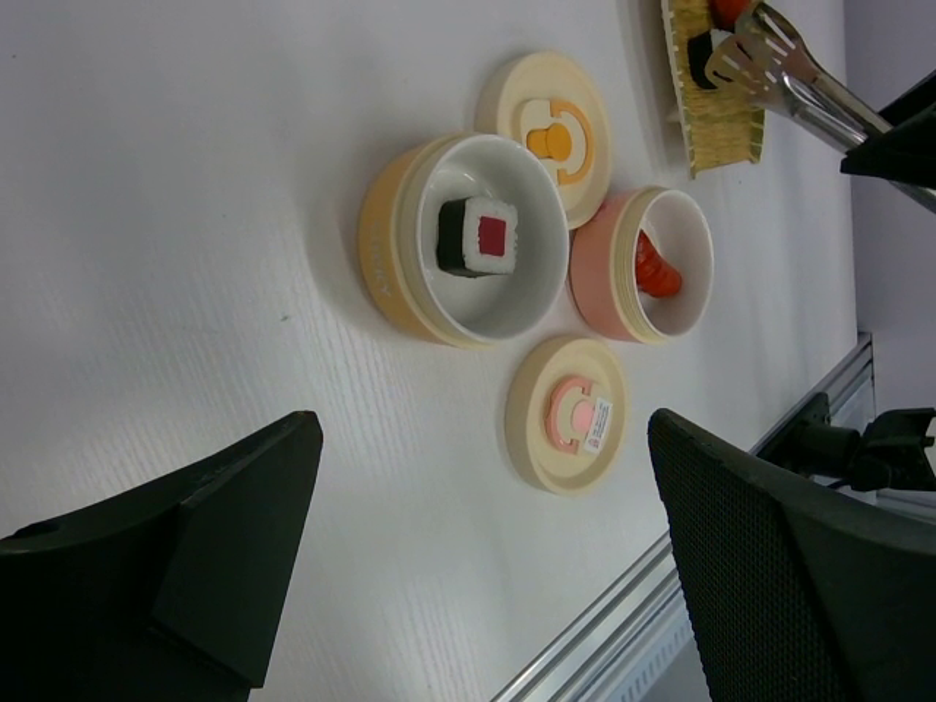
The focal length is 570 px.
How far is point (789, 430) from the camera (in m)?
0.695
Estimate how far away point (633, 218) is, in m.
0.382
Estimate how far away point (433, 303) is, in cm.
27.8
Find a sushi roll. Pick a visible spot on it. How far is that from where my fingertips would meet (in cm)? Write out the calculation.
Where the fingertips would meet: at (479, 425), depth ≈ 14.9 cm
Sushi roll: at (476, 247), depth ≈ 31.2 cm
Forward = object depth − fingertip depth = 31.2 − 14.9 = 16.3 cm
Right of the fingertips ≈ -0.1 cm
Down from the fingertips ≈ -7.6 cm
Straight-line distance = √(forward² + right² + down²) = √(16.3² + (-0.1)² + (-7.6)²) = 18.0 cm
